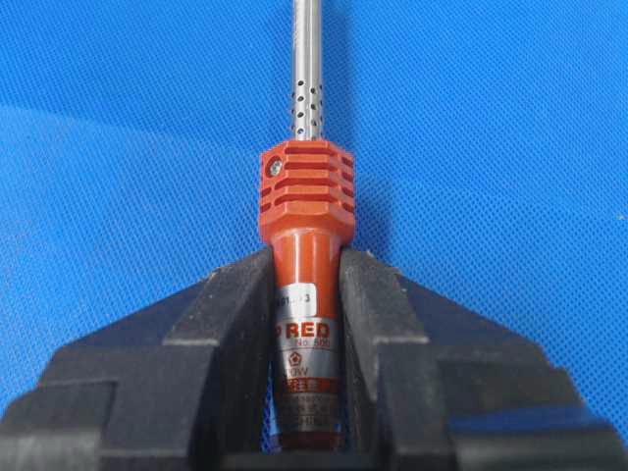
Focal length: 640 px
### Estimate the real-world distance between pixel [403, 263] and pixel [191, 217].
Straight line: 5.5 centimeters.

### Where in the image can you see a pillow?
No pillow in view, so I can't say.

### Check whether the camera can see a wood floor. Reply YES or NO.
NO.

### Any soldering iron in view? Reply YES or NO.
YES.

